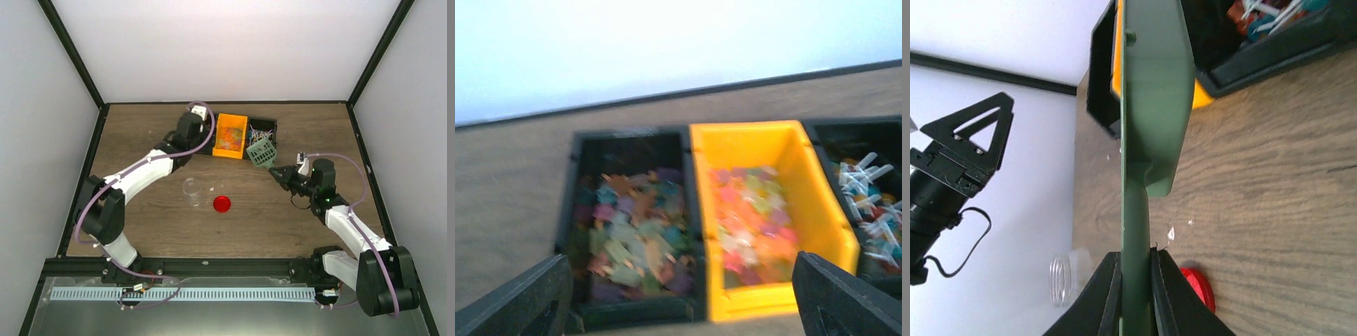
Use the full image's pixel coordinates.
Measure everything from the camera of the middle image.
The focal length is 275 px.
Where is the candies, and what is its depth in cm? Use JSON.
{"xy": [756, 209], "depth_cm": 31.1}
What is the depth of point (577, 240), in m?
0.240
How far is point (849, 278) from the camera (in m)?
0.071
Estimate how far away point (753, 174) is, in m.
0.333
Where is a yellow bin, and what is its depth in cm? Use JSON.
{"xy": [748, 136], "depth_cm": 29.4}
